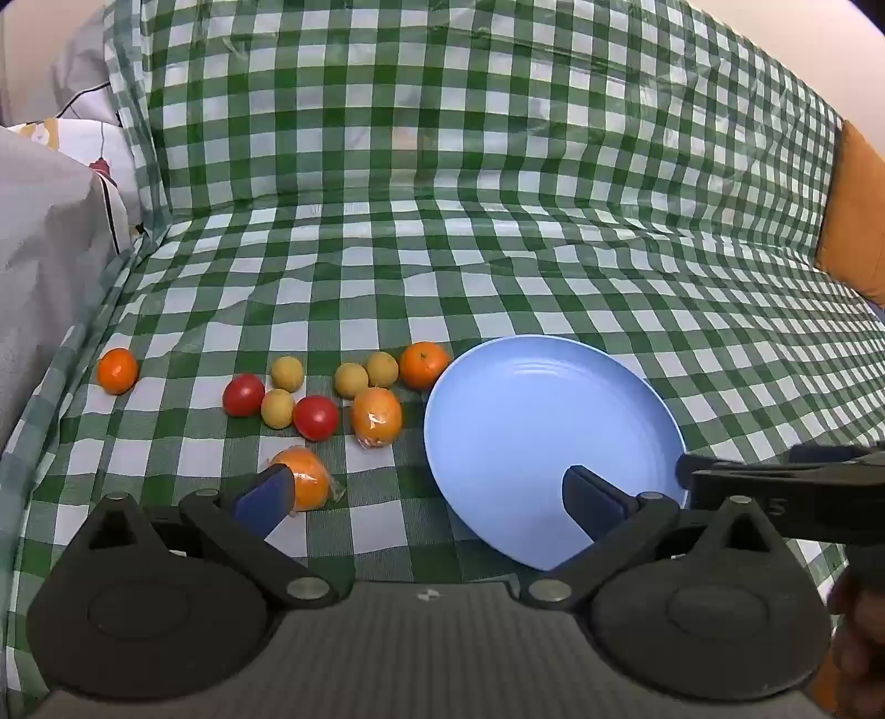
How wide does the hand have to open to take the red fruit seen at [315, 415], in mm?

I'd put it at 32 mm.

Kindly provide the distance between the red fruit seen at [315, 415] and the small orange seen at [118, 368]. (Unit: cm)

I get 17.9 cm.

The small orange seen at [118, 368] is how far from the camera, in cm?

It's about 26.2 cm away.

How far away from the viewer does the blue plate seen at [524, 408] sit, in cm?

It's roughly 29.2 cm from the lens.

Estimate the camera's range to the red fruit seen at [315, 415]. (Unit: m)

I'd say 0.267 m.

